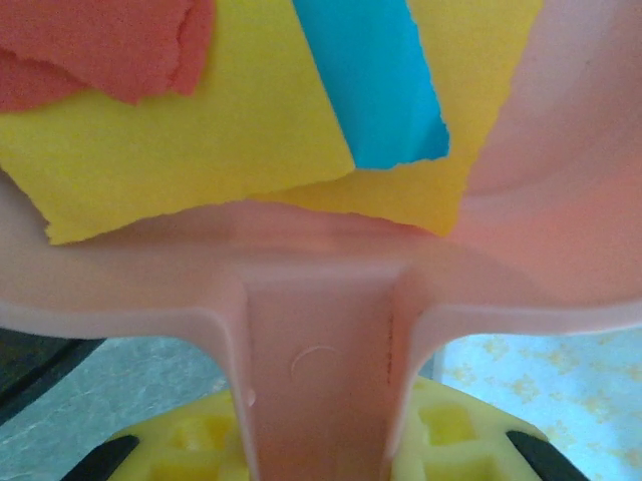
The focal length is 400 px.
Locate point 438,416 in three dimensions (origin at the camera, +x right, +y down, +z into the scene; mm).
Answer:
(22, 32, 72)

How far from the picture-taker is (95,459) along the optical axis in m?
0.062

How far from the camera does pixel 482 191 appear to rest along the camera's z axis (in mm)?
72

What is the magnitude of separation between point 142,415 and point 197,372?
6.1 cm

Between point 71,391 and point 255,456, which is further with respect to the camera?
point 71,391

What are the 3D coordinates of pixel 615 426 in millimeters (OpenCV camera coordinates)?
(528, 326, 690)

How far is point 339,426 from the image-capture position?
6.6 cm

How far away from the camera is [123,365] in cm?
33.9

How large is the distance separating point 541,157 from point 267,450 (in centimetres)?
7.1

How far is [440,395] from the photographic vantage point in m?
0.074

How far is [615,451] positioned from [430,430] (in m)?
0.857

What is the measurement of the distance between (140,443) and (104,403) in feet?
1.041

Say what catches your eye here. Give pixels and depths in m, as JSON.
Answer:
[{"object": "dustpan", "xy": [321, 332], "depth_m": 0.060}]

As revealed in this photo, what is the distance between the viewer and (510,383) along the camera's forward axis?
0.812 m

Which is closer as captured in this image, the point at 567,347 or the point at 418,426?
the point at 418,426

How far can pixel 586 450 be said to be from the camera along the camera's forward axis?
708 mm

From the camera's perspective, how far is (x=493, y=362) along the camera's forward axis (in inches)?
33.20

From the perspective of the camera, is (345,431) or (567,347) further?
(567,347)
